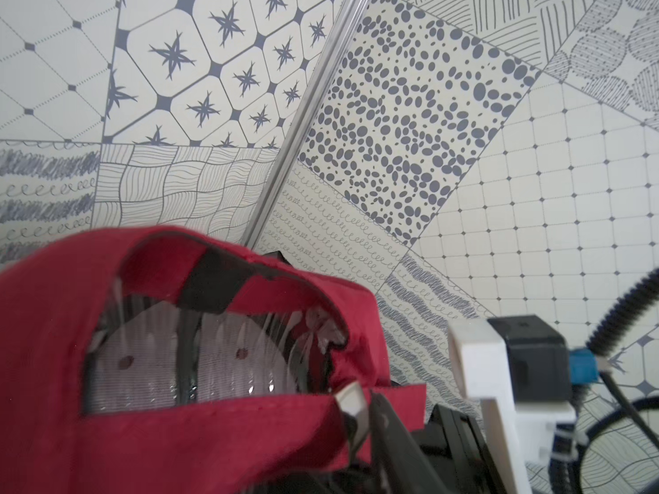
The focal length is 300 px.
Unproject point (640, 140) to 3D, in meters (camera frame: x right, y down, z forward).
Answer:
(0.437, -0.140, 0.446)

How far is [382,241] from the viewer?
654mm

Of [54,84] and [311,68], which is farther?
[311,68]

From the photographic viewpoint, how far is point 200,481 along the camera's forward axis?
2.83 inches

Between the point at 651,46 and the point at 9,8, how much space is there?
2.341 ft

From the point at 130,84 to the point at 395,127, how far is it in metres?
0.44

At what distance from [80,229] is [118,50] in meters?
0.22

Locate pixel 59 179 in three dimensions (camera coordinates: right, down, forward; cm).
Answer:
(-31.2, -7.3, 32.8)

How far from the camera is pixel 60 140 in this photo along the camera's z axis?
306mm

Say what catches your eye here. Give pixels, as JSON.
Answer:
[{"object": "clear plastic insert", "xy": [178, 357]}, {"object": "strap", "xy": [216, 423]}]

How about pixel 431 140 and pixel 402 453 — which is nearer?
pixel 402 453

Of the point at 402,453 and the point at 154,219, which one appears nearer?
the point at 402,453

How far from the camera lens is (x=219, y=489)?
0.208 ft

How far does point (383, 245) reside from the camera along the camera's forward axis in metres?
0.65

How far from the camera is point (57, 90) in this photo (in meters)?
0.28

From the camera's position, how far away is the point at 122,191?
0.41m

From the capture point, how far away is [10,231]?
318 mm

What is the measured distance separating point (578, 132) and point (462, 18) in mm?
249
